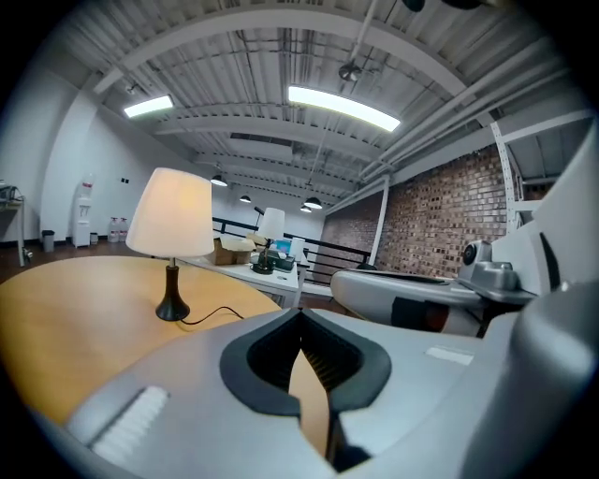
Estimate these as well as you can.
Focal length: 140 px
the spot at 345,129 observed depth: 2.03 meters
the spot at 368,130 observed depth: 1.87 meters
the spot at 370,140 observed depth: 2.11 meters
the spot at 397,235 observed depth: 2.04 meters
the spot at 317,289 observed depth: 2.60 meters
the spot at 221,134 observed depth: 2.73 meters
